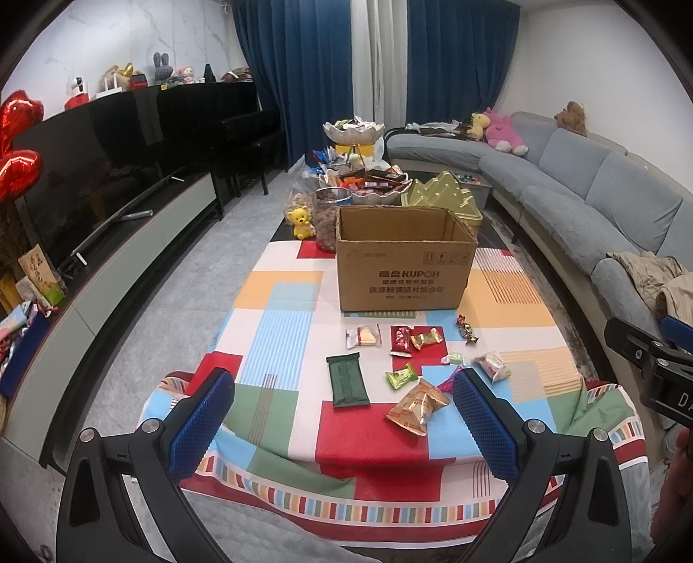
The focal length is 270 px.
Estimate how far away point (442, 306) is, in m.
0.486
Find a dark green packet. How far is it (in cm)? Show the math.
Location: (345, 370)
Edges: (331, 383), (362, 378)
Size in pixels = √((362 - 331)² + (383 - 378)²) = 31 px
Actual size ≈ 4.8 cm
Depth = focal length · actual size / size in pixels = 270 · 4.8 / 31 = 41.8 cm
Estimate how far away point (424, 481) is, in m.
0.321
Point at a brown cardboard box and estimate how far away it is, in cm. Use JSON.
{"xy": [400, 259], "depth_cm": 41.4}
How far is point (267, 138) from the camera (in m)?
2.004
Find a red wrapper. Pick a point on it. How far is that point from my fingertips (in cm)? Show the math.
Where the fingertips would meet: at (343, 363), depth ≈ 13.1 cm
Red wrapper: at (400, 333), depth ≈ 43.8 cm
Ahead = object depth - fingertip depth = 43.8 - 13.1 = 30.7 cm
Right of the fingertips ≈ 9.7 cm
Down from the fingertips ≈ 3.0 cm
Straight-line distance = √(ahead² + right² + down²) = √(30.7² + 9.7² + 3.0²) = 32.3 cm
